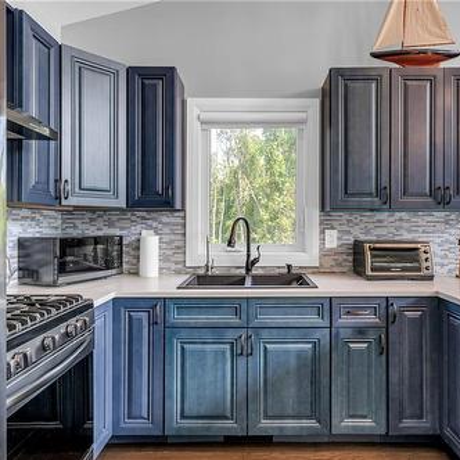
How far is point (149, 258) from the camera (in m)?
2.740
